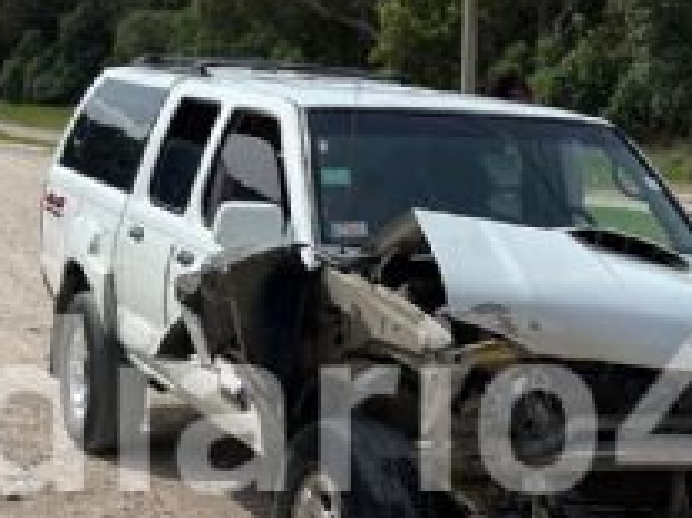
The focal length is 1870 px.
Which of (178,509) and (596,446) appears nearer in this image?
(596,446)

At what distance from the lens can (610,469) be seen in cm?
549

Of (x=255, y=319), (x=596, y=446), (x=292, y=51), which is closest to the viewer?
(x=596, y=446)

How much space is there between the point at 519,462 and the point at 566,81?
45.8 m

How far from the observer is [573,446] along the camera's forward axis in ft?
17.8

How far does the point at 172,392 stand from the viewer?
8421mm

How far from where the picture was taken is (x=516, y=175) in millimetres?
7421

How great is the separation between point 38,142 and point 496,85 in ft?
157

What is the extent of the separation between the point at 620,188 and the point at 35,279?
1018 cm

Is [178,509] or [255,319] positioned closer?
[255,319]

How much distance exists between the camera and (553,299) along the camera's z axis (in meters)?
5.58

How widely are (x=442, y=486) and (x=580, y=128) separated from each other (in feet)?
8.46

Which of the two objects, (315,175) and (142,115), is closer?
(315,175)

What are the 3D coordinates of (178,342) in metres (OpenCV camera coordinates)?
(-0.70, 0.35, 7.85)

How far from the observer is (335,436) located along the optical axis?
594cm

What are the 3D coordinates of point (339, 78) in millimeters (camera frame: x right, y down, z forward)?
(-31, -870, 9080)

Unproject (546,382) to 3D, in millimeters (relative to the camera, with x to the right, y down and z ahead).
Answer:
(593, 366, 5512)

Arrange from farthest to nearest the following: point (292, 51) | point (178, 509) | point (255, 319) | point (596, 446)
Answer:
1. point (292, 51)
2. point (178, 509)
3. point (255, 319)
4. point (596, 446)

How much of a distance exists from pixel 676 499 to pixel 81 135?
5.45 meters

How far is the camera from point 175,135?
869cm

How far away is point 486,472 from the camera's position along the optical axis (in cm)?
554

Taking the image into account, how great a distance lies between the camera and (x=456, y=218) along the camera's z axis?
245 inches

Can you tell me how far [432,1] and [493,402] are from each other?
174ft
